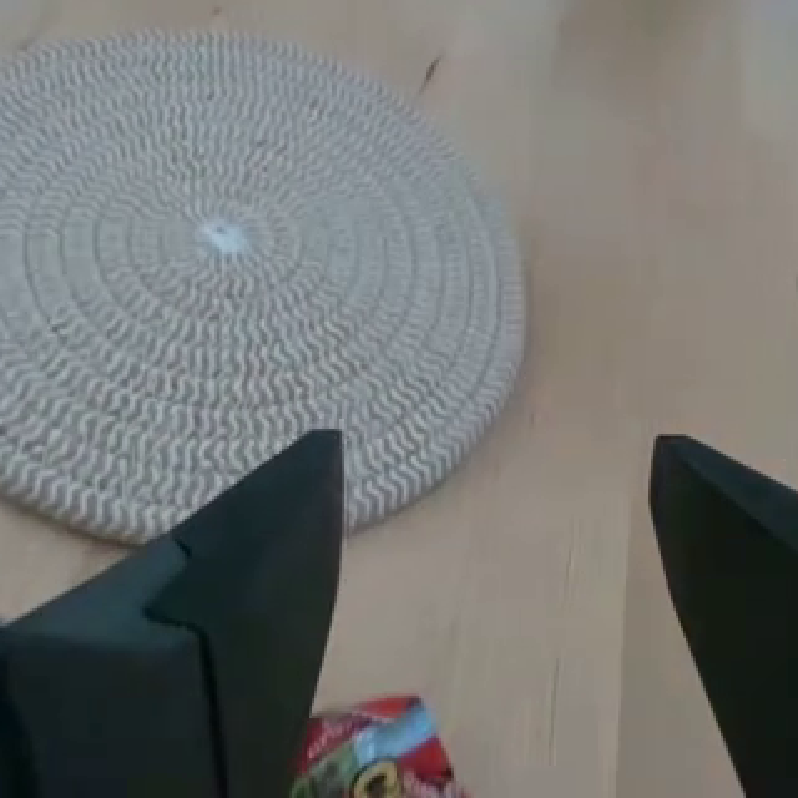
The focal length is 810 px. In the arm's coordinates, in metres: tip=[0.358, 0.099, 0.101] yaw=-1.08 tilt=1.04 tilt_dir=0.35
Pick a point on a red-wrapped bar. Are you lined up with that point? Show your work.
Red-wrapped bar: pixel (370, 751)
Where the gripper would land if lowered vertically: (360, 700)
Offset right in the picture ~ 0.000 m
Offset up in the picture ~ -0.015 m
Picture right, in the arm's axes = (cos(yaw), sin(yaw)) = (cos(-1.08), sin(-1.08)) = (0.471, -0.882)
Picture up, in the arm's axes = (-sin(yaw), cos(yaw)) = (0.882, 0.471)
Move = offset right * picture right + offset up * picture up = 0.000 * (0.471, -0.882) + (-0.015) * (0.882, 0.471) = (-0.013, -0.007) m
Goal = tip + move = (0.358, 0.099) + (-0.013, -0.007) = (0.345, 0.092) m
Distance to move = sqrt((-0.013)**2 + (-0.007)**2) = 0.015 m
Lined up (within 0.02 m)? 0.015 < 0.02, so yes
